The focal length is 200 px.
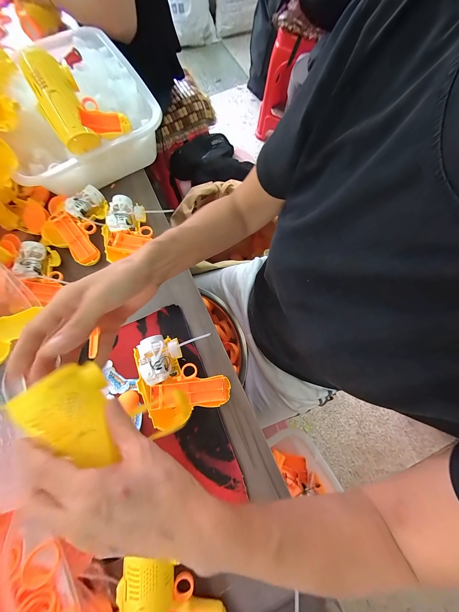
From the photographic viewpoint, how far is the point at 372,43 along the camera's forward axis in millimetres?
140

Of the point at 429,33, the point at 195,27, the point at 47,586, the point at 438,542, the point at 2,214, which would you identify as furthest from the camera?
the point at 195,27

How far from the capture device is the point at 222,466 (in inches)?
12.05

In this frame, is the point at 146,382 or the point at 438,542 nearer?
the point at 438,542

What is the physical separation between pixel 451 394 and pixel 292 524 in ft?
0.549

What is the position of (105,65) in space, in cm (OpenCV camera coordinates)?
(-25.0, -48.6, 41.4)

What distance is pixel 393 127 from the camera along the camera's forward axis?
139mm

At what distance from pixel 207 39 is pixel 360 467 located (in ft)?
9.411

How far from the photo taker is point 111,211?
0.388 meters

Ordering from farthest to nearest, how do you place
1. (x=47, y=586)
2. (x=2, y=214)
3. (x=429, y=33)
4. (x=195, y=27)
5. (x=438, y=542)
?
1. (x=195, y=27)
2. (x=2, y=214)
3. (x=47, y=586)
4. (x=438, y=542)
5. (x=429, y=33)

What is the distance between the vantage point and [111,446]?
0.579 feet

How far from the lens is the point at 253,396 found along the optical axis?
1.576ft

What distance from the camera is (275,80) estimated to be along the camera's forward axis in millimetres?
1081

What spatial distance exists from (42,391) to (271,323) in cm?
28.4

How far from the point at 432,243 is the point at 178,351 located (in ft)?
1.023

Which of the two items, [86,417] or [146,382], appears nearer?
[86,417]

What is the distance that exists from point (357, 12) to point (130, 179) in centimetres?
45.6

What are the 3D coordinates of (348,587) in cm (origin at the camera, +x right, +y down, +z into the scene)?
(9.5, 22.4, 16.3)

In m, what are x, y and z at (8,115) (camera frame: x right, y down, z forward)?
(-0.396, -0.341, 0.367)

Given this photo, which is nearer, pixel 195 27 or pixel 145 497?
pixel 145 497

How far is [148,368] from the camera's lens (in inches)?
12.24

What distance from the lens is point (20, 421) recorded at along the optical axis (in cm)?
16.3

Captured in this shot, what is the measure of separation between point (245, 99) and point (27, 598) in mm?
2143
